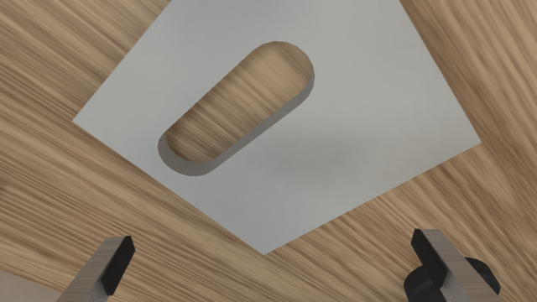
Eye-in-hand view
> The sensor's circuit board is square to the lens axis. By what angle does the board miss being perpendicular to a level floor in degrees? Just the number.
54
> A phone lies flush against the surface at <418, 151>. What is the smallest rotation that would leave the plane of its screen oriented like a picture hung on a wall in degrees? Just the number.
90
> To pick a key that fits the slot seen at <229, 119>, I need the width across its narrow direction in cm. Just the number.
4.5
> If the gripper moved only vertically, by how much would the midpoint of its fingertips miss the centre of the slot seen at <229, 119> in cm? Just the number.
3.2
